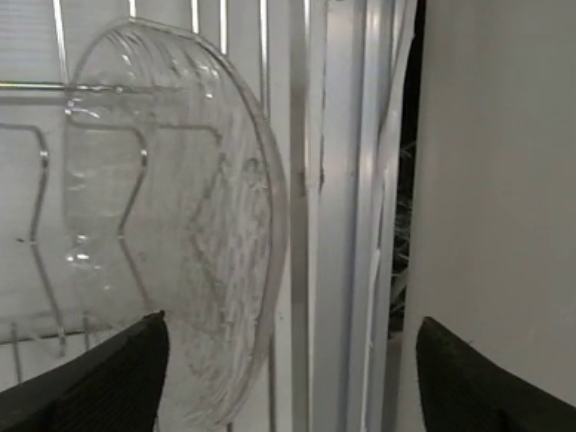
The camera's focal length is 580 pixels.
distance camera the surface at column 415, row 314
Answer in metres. About 0.42 metres
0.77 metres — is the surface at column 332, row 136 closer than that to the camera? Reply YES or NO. YES
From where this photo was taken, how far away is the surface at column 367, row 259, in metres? About 0.40 metres
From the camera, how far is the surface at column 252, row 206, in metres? About 0.17 metres
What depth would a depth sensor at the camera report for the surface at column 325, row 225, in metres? About 0.36 metres
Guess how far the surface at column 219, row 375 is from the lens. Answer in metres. About 0.18 metres
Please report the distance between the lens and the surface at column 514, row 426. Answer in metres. About 0.08 metres
